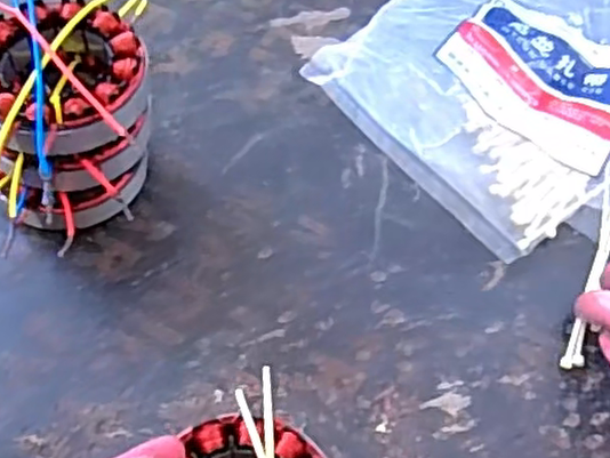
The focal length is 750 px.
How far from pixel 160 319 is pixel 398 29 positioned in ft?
0.701

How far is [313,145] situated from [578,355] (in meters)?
0.193

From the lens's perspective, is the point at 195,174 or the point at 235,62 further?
the point at 235,62

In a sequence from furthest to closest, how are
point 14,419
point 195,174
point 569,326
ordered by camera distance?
point 195,174 > point 569,326 > point 14,419

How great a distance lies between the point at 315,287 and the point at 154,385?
0.100 meters

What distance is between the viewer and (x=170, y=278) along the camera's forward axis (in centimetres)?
41.2

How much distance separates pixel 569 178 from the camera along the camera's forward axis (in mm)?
443

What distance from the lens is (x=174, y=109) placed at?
47.1 centimetres

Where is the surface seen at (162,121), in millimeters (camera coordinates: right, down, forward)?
(-89, -67, 465)

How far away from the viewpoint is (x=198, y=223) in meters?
0.430

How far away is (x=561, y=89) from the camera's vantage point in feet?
1.544

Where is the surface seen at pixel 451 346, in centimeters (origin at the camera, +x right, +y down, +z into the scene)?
(7.7, 6.2, 39.6)

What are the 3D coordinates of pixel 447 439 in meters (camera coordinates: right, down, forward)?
(0.070, 0.103, 0.370)

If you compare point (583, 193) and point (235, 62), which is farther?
point (235, 62)

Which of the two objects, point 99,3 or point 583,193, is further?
point 583,193

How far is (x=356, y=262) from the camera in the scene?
0.421 m

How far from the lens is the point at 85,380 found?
1.244 feet

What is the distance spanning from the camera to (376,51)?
0.418 m

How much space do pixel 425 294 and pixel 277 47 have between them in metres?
0.201

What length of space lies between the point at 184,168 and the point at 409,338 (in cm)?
16.8

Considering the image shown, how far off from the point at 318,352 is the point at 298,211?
0.286 feet

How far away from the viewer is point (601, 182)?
44.2 centimetres

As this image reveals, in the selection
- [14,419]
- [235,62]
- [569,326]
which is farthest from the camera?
[235,62]
